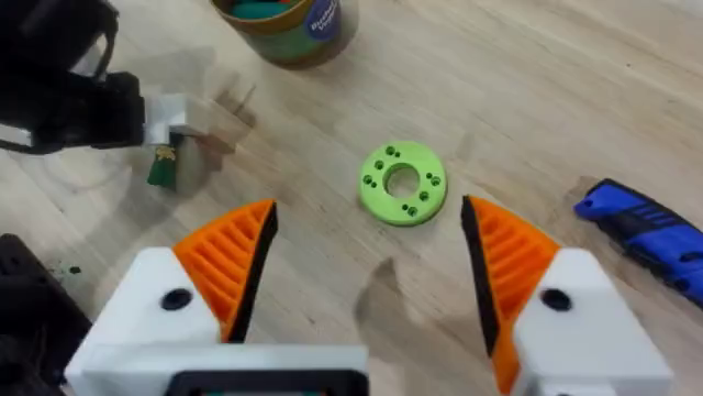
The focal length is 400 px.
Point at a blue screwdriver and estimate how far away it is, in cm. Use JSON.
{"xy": [644, 224], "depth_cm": 33.7}
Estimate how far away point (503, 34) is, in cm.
44.8
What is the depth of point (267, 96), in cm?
49.3
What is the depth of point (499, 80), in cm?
43.5
